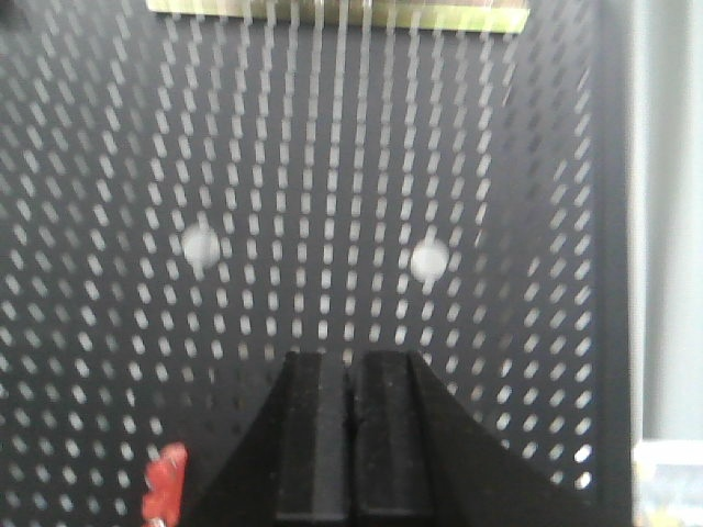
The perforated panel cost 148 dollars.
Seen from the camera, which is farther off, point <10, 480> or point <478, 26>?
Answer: Point <478, 26>.
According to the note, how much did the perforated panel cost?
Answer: 148 dollars
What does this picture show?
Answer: It shows a black panel covered in rows of small holes, with dark gripper fingers in front of it at the bottom and a small red object at the lower left.
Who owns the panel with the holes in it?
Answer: The photo can't tell us that.
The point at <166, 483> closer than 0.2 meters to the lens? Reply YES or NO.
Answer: NO.
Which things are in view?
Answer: A black perforated panel, dark gripper fingers, a red object, a yellowish strip at the top and a pale surface on the right.
